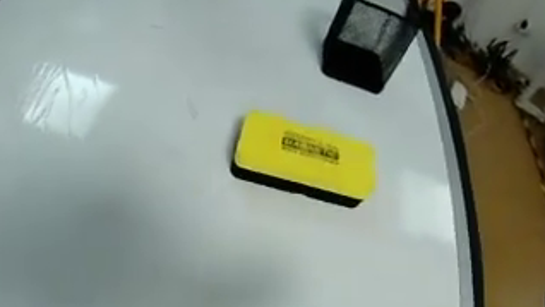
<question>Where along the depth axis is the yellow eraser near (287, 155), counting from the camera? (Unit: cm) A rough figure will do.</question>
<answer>27</answer>
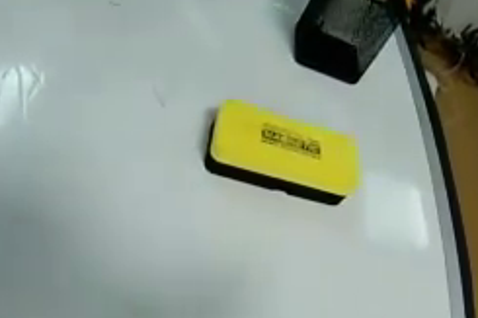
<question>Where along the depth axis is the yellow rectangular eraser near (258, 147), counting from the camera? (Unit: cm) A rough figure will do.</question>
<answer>28</answer>
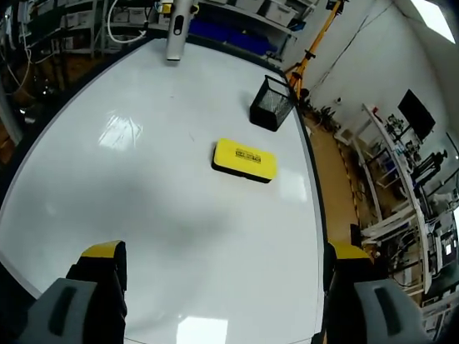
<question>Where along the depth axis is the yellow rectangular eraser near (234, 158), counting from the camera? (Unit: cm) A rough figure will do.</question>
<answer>28</answer>
